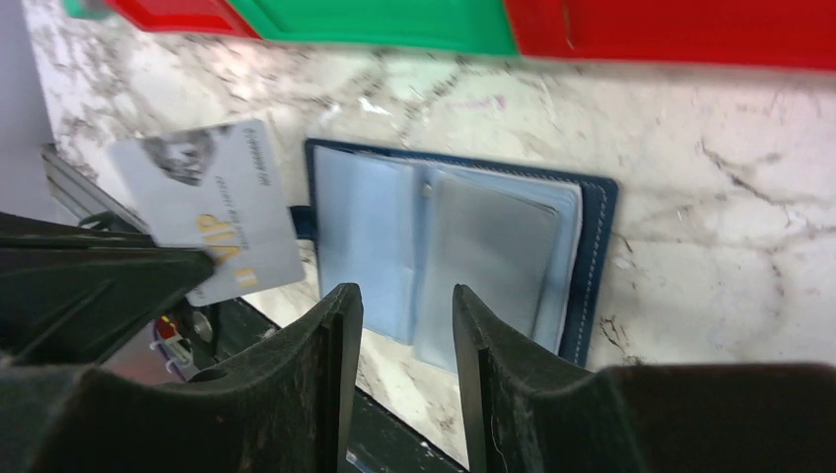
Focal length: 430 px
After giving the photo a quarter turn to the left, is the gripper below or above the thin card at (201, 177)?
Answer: Above
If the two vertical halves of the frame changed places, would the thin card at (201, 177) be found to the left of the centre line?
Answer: No
